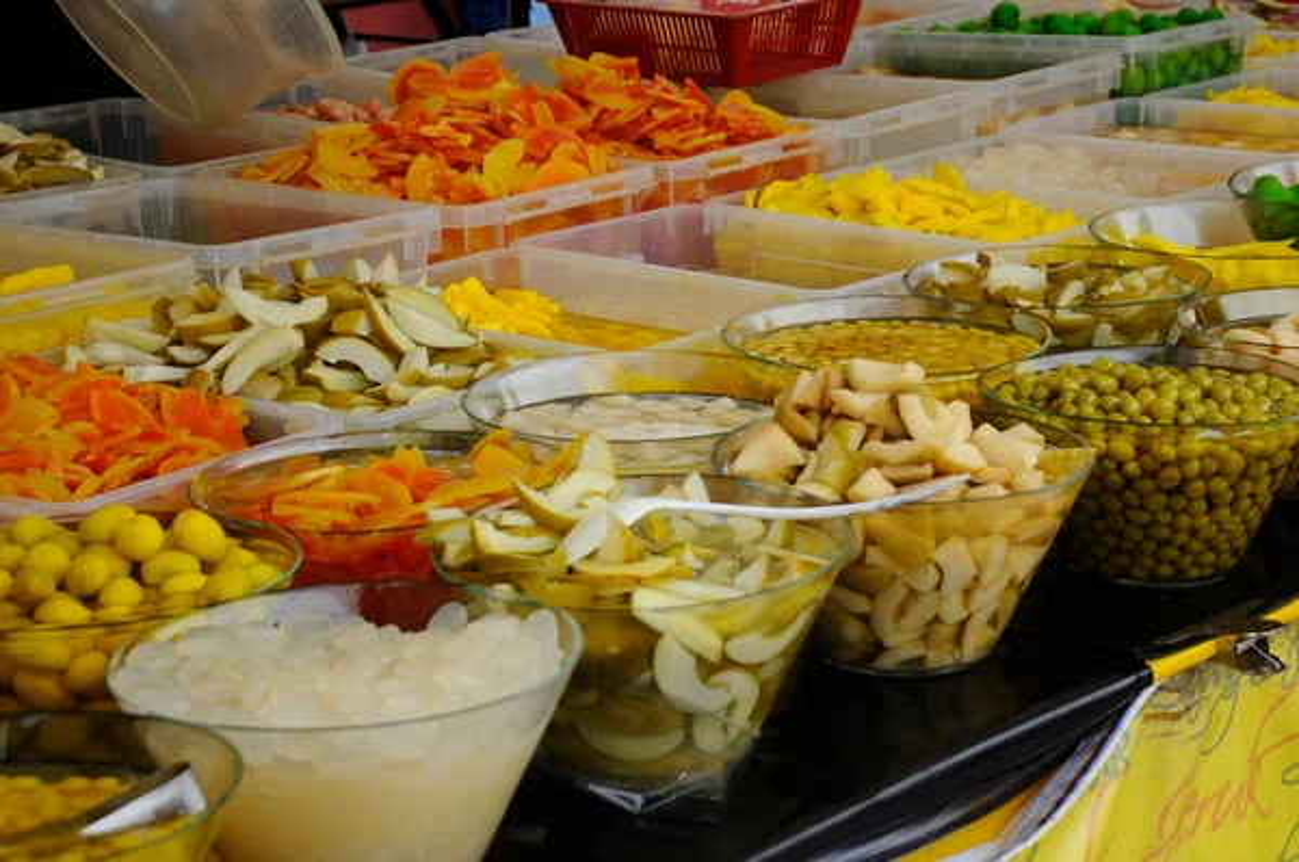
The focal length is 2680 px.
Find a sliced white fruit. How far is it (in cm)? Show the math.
Position in the image: (767, 642)
Edge pixels: (728, 657), (815, 611)
Span in pixels = √((815 - 728)² + (657 - 611)²) = 98 px
Real span ≈ 5.3 cm
Distance = focal length × real span / span in pixels = 2680 × 5.3 / 98 = 144.9 cm
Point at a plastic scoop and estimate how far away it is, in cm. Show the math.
Position in the image: (659, 503)
Edge pixels: (563, 538), (966, 477)
Span in pixels = √((966 - 563)² + (538 - 477)²) = 408 px
Real span ≈ 22.3 cm
Distance = focal length × real span / span in pixels = 2680 × 22.3 / 408 = 146.5 cm
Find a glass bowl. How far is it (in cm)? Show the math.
Position in the image: (631, 694)
Edge pixels: (579, 785), (817, 503)
Span in pixels = √((817 - 579)² + (785 - 503)²) = 369 px
Real span ≈ 20.0 cm
Distance = focal length × real span / span in pixels = 2680 × 20.0 / 369 = 145.3 cm
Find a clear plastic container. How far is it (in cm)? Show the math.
Position in the image: (503, 213)
Edge pixels: (204, 174), (637, 209)
Span in pixels = √((637 - 204)² + (209 - 174)²) = 434 px
Real span ≈ 42.5 cm
Distance = focal length × real span / span in pixels = 2680 × 42.5 / 434 = 262.4 cm
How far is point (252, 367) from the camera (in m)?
2.051
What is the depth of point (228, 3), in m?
2.624
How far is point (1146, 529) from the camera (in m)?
1.777
